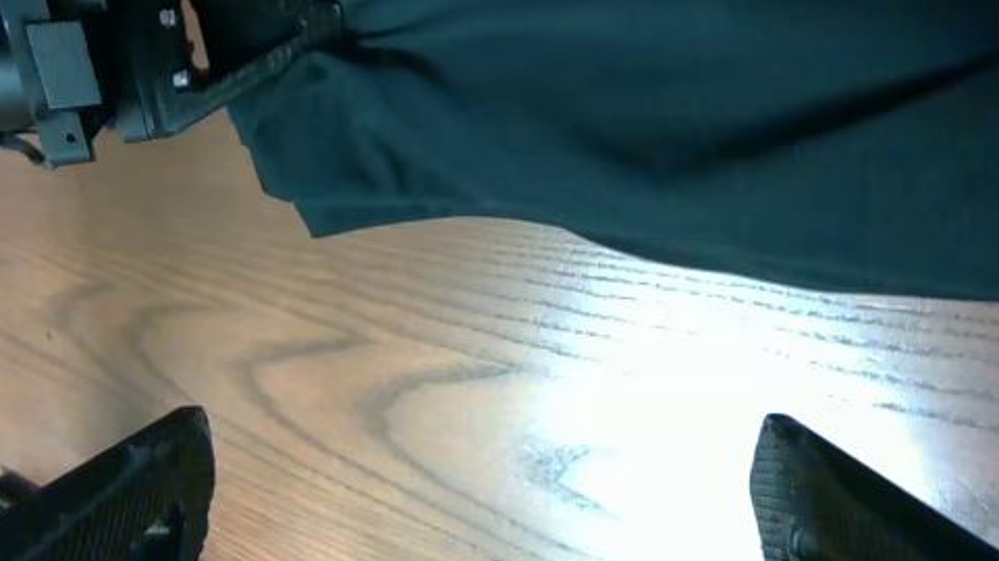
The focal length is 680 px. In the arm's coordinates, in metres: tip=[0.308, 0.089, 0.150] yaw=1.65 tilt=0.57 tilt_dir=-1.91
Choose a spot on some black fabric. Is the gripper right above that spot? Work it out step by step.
Black fabric: at (769, 63)
Where the gripper would land: (719, 240)
Offset right in the image ≈ 0.011 m
Offset up in the image ≈ 0.057 m
Image right, in the arm's axes = (cos(yaw), sin(yaw)) = (cos(1.65), sin(1.65)) = (-0.079, 0.997)
Image up, in the arm's axes = (-sin(yaw), cos(yaw)) = (-0.997, -0.079)
Move = offset right · image right + offset up · image up = 0.011 · (-0.079, 0.997) + 0.057 · (-0.997, -0.079) = (-0.058, 0.006) m
Goal = tip + move = (0.308, 0.089) + (-0.058, 0.006) = (0.250, 0.095) m
Length of the move = √((-0.058)² + 0.006²) = 0.058 m
Lined up (within 0.02 m)? 0.058 ≥ 0.02, so no
